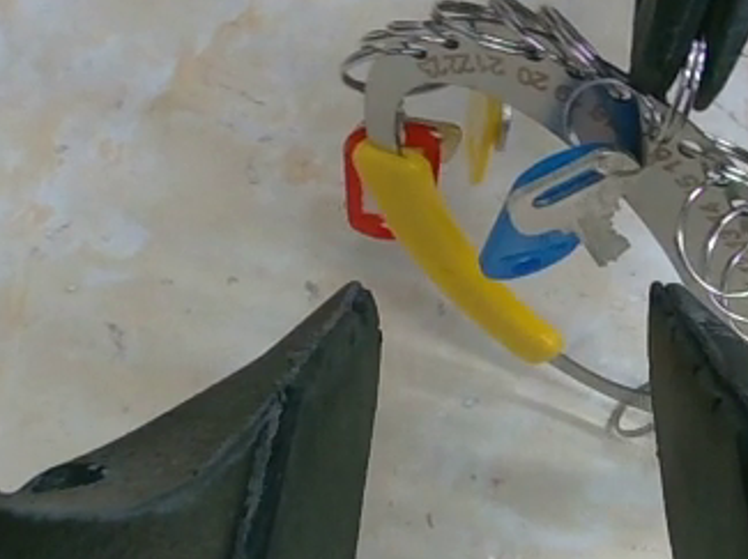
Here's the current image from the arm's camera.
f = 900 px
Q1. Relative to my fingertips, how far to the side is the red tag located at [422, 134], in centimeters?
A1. For the red tag located at [422, 134]: 1.8 centimeters to the left.

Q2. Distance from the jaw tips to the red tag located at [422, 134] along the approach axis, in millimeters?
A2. Approximately 36 millimeters.

